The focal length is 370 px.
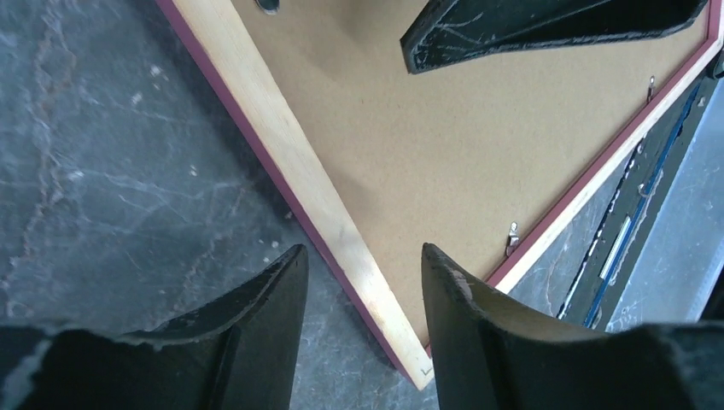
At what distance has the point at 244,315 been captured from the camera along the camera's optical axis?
7.9 cm

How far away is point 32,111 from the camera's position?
10.4cm

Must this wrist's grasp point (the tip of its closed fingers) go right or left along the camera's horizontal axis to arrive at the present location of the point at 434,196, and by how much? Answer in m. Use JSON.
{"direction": "right", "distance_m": 0.037}

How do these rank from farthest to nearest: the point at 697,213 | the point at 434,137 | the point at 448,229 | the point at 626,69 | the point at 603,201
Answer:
1. the point at 697,213
2. the point at 603,201
3. the point at 626,69
4. the point at 448,229
5. the point at 434,137

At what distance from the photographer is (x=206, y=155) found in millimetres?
133

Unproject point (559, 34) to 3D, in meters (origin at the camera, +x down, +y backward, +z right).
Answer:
(-0.051, -0.109, 0.057)

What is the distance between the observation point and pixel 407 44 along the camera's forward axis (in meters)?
0.113

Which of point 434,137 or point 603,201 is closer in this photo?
point 434,137

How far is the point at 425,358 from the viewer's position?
20.4cm

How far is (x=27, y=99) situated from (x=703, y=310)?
0.953 meters

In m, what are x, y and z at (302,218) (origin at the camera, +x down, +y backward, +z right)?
(0.005, -0.149, -0.026)

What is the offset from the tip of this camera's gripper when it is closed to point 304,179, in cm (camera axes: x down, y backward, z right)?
(-2.8, 1.3, -2.1)

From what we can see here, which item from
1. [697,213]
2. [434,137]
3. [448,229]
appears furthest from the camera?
[697,213]

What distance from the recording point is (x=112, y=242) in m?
0.123

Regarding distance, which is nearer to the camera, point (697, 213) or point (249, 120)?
point (249, 120)

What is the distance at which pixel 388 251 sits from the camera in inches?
7.25

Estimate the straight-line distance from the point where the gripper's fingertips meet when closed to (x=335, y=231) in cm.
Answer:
1.4

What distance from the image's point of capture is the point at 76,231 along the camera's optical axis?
0.116 metres

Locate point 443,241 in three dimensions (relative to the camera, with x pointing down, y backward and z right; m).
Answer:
(0.020, -0.206, 0.042)

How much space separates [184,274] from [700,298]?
2.770 feet

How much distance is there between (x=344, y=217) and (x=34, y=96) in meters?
0.103

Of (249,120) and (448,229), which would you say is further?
(448,229)

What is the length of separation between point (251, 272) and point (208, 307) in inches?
2.79

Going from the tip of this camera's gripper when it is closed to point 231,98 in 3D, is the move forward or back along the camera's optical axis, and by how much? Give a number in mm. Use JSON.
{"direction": "back", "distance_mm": 31}

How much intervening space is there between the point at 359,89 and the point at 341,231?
0.060 metres

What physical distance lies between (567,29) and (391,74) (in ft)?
0.234

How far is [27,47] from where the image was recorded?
101mm
